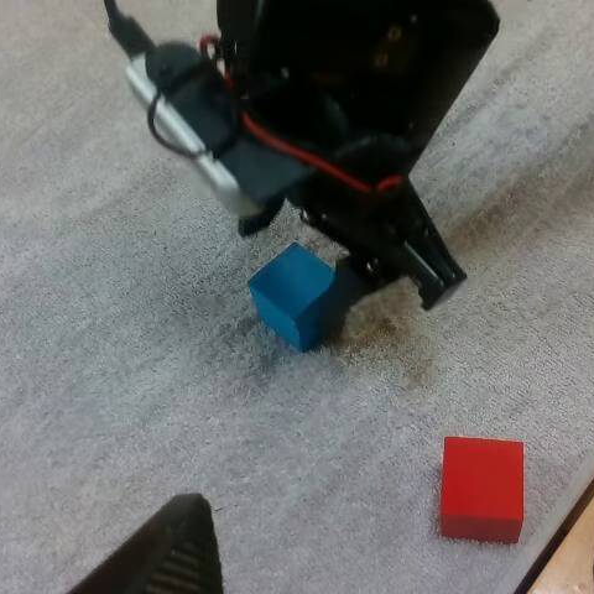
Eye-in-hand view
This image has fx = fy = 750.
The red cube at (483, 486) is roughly 1.4 inches across.
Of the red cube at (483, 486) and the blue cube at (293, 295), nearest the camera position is the red cube.
